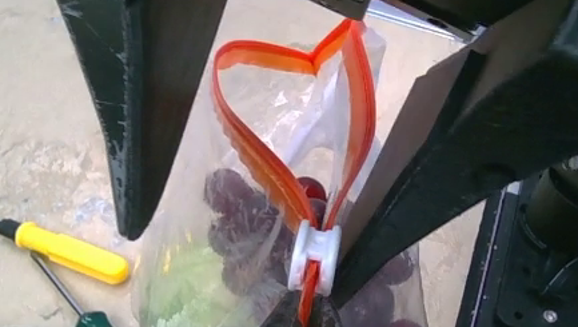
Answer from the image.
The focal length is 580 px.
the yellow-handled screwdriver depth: 40.2 cm
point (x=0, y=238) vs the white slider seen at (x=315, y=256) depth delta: 27.5 cm
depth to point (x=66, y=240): 40.5 cm
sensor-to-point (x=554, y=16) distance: 7.3 cm
